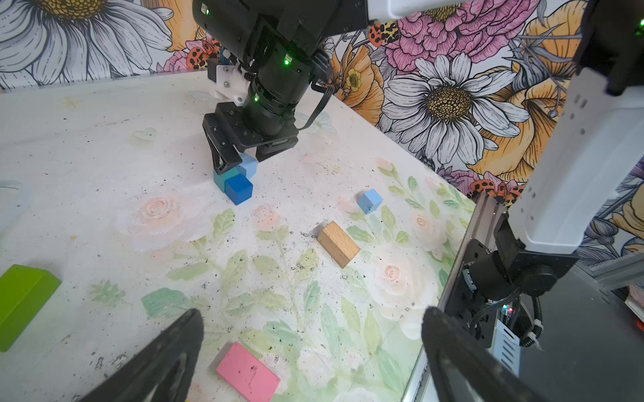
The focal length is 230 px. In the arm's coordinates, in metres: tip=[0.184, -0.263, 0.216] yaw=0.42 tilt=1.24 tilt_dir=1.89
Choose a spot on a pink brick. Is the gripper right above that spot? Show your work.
Pink brick: pixel (248, 372)
Going straight down, the gripper lands at: (259, 383)
Offset right in the image: about -0.012 m
Offset up in the image: about 0.008 m
Image right, in the arm's axes = (cos(yaw), sin(yaw)) = (cos(0.42), sin(0.42)) = (0.913, 0.408)
Image up, in the arm's axes = (-sin(yaw), cos(yaw)) = (-0.408, 0.913)
Move = offset right * image right + offset up * image up = -0.012 * (0.913, 0.408) + 0.008 * (-0.408, 0.913) = (-0.014, 0.002) m
New position = tip + move = (0.184, -0.263) + (-0.014, 0.002) = (0.170, -0.261) m
Length of the move = sqrt((-0.014)^2 + 0.002^2) = 0.014 m
Lined up (within 0.02 m)? 0.014 < 0.02, so yes
